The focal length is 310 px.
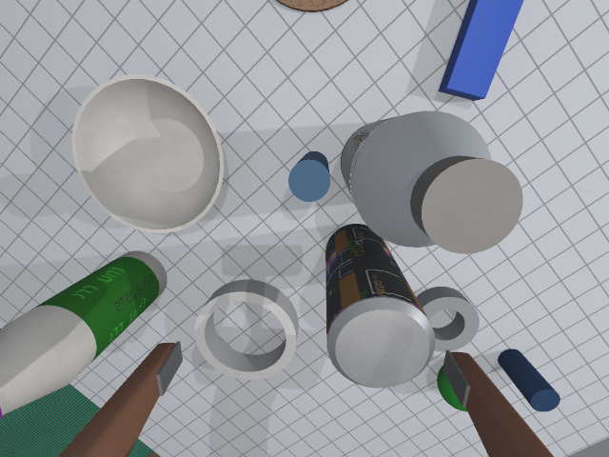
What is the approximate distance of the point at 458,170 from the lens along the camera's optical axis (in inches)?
3.60

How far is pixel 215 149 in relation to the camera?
23.8 cm

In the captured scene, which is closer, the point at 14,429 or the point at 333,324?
the point at 333,324

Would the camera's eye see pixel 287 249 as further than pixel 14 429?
No

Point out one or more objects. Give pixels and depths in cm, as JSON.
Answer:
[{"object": "block", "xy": [480, 48], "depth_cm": 21.0}, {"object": "bowl", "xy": [147, 153], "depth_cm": 25.8}, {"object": "bottle", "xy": [442, 193], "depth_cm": 9.4}, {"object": "cylinder", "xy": [310, 177], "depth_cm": 17.1}, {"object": "can", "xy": [372, 312], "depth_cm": 14.3}]

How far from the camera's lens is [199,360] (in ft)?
1.059

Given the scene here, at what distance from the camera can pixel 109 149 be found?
24.9cm

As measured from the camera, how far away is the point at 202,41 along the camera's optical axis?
0.235m

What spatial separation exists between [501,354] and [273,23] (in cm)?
35.4

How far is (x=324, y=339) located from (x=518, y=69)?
10.94 inches

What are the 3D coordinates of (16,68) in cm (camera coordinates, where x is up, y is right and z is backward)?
(13.0, -23.3, -24.9)

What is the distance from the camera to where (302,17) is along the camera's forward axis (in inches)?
8.90

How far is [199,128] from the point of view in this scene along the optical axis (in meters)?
0.243

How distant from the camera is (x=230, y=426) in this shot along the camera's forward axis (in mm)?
347

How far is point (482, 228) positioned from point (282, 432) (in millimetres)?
348

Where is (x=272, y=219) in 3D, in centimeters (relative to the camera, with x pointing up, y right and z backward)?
(0.8, -2.8, -27.3)

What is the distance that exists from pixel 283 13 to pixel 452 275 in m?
0.256

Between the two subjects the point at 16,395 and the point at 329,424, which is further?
the point at 329,424
